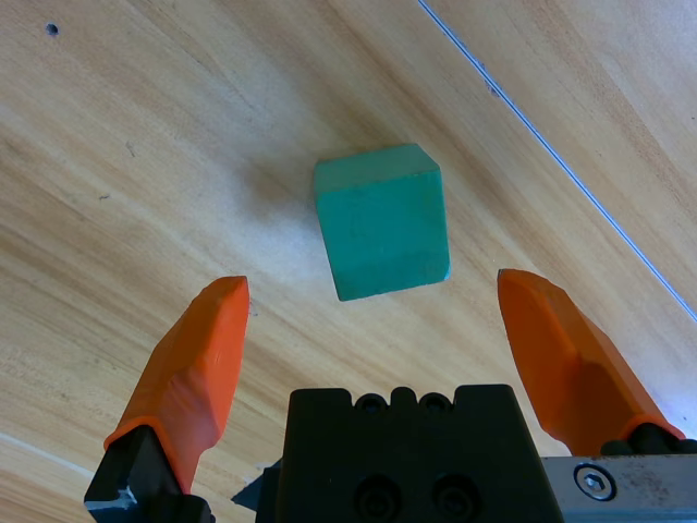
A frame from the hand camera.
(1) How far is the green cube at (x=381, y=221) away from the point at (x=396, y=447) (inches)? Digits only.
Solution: 3.2
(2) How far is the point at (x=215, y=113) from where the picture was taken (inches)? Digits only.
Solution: 6.2
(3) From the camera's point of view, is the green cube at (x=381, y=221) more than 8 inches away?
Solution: no
